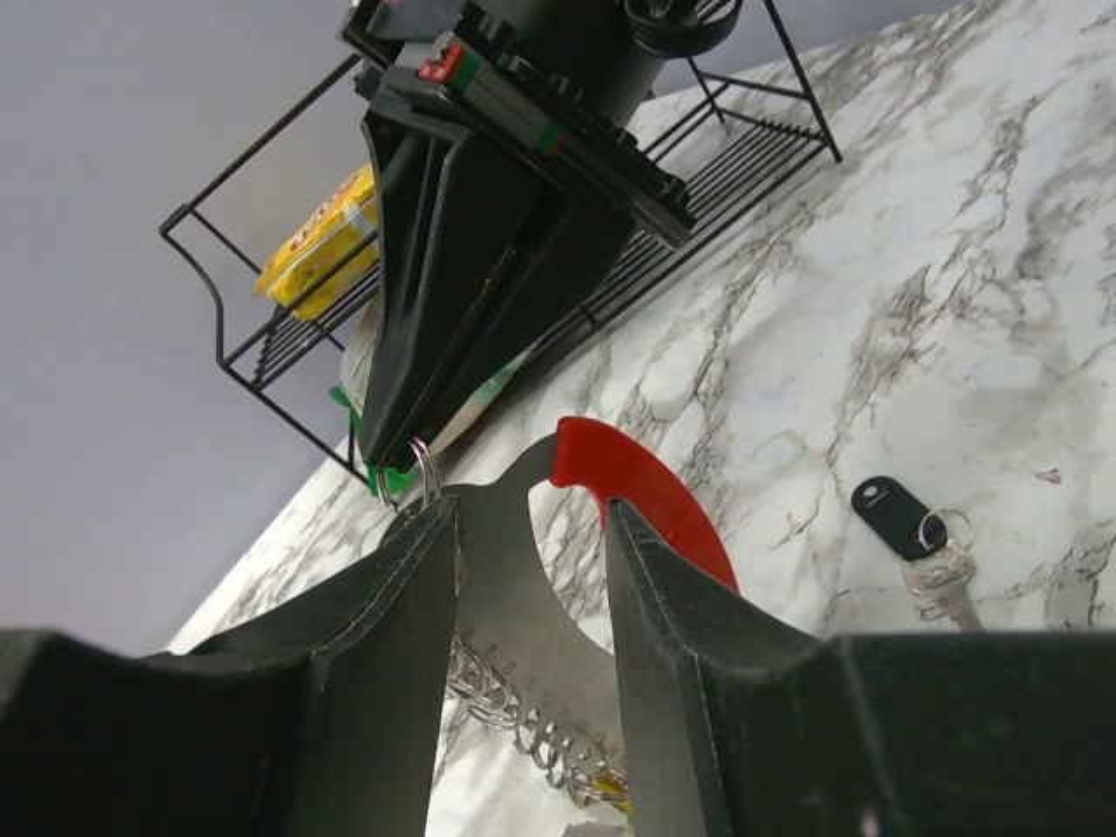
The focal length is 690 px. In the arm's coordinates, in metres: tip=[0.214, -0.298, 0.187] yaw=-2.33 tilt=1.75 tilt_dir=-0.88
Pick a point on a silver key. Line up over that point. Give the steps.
Silver key: pixel (939, 579)
Spot straight below the gripper: (824, 798)
Gap right in the image: about 0.067 m
Gap up in the image: about 0.063 m
Image right, in the arm's axes = (cos(yaw), sin(yaw)) = (cos(-2.33), sin(-2.33)) = (-0.688, -0.725)
Image up, in the arm's axes = (-sin(yaw), cos(yaw)) = (0.725, -0.688)
Move = gap right * image right + gap up * image up = 0.067 * (-0.688, -0.725) + 0.063 * (0.725, -0.688) = (0.000, -0.092) m
New position = tip + move = (0.214, -0.298) + (0.000, -0.092) = (0.214, -0.390) m
Distance to move = sqrt(0.000^2 + (-0.092)^2) = 0.092 m
Lined up before the move (within 0.02 m)? 0.092 >= 0.02, so no
